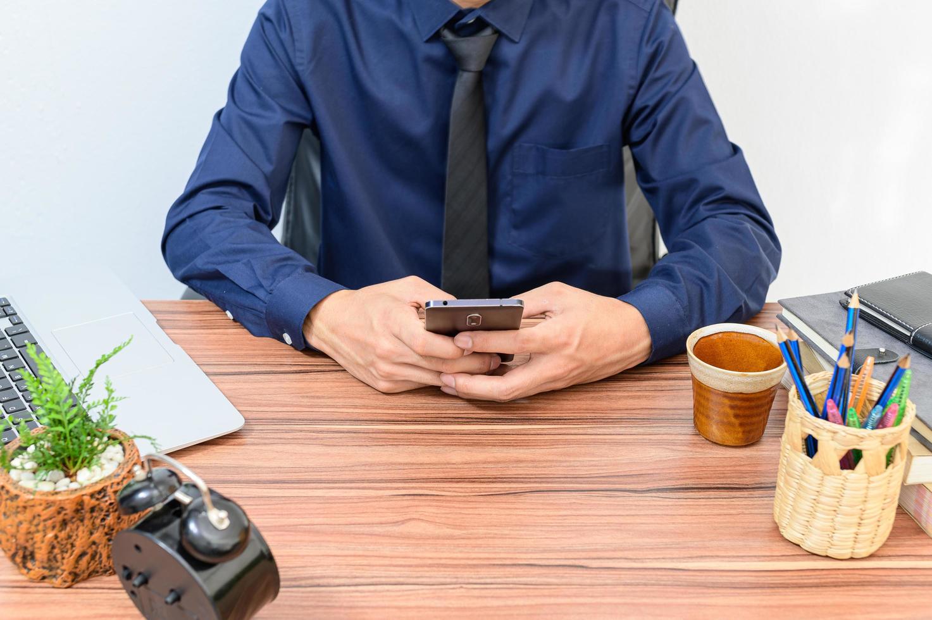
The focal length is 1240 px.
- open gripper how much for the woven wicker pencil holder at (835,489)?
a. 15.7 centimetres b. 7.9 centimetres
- b
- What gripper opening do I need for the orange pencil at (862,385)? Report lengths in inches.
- 0.3 inches
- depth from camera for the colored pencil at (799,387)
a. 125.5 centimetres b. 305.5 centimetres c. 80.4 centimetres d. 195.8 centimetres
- c
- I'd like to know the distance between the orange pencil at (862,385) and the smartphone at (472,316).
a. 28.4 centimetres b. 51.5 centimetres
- a
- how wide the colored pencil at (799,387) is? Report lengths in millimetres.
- 8 millimetres
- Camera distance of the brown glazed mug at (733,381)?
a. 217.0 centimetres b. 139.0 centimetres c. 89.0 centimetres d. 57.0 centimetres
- c
